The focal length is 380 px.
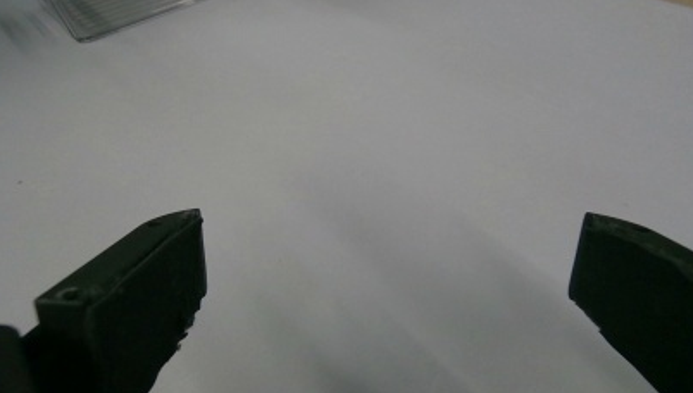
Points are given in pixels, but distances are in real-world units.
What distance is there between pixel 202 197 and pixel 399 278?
104mm

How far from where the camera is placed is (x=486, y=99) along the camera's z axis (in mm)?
226

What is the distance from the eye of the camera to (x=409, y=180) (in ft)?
0.62

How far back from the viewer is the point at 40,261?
0.549 feet

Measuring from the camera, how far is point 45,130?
225 millimetres

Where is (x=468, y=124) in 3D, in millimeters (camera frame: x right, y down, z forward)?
(69, -41, 212)

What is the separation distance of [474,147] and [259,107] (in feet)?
0.42

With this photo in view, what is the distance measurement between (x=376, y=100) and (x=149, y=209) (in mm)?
140

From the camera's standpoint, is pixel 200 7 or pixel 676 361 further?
pixel 200 7

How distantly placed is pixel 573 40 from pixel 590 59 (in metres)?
0.03

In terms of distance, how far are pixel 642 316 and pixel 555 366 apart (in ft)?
0.23

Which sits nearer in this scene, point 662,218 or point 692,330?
point 692,330

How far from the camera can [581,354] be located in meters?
0.13

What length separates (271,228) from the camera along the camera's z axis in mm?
173

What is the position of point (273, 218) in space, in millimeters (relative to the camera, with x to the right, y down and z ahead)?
(-34, 10, 177)

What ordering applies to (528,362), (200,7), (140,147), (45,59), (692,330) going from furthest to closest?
(200,7) → (45,59) → (140,147) → (528,362) → (692,330)

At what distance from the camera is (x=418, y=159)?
0.20 metres

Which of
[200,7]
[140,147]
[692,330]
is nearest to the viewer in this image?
[692,330]

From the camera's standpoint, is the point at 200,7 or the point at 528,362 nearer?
the point at 528,362

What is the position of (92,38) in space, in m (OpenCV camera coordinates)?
(-0.199, -0.124, 0.292)

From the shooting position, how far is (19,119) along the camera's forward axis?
0.764 ft

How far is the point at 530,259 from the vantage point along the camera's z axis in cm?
15.7

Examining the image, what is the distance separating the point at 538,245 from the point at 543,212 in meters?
0.02
